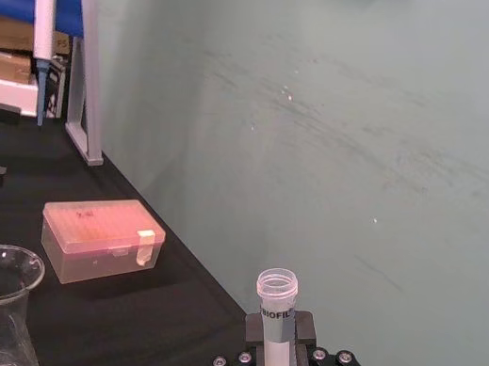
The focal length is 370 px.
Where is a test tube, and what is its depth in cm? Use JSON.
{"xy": [277, 349], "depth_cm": 14.9}
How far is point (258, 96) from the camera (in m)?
0.89
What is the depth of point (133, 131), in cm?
131.7
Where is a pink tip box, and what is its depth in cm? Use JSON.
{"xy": [92, 240], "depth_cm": 38.8}
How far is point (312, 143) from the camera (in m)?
0.79
